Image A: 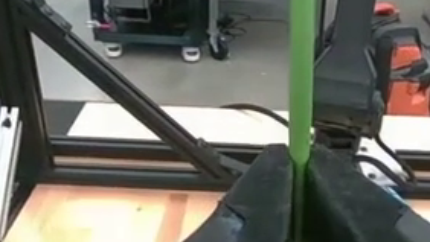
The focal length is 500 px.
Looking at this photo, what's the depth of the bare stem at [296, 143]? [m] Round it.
0.1 meters.
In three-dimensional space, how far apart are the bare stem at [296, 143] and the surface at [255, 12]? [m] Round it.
3.2 meters.
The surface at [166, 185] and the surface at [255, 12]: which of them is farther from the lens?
The surface at [255, 12].
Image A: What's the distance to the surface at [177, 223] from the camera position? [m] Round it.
0.6 meters.
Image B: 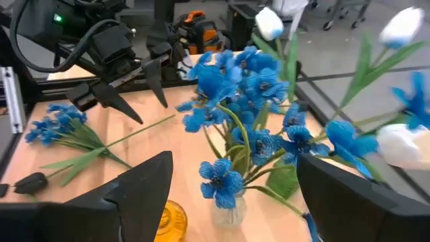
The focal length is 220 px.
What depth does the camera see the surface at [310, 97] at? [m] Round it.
2.2 meters.
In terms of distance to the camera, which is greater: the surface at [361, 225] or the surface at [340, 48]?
The surface at [340, 48].
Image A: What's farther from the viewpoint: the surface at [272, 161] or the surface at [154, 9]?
The surface at [154, 9].
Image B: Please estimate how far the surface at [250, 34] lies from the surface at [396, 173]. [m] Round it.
1.7 meters.
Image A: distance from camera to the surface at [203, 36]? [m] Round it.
2.8 meters.
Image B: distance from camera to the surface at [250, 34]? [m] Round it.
2.2 meters.
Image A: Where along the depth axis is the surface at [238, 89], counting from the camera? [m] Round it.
2.6 meters.
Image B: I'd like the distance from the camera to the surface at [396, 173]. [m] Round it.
1.6 meters.
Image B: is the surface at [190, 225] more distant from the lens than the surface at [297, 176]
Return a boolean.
True
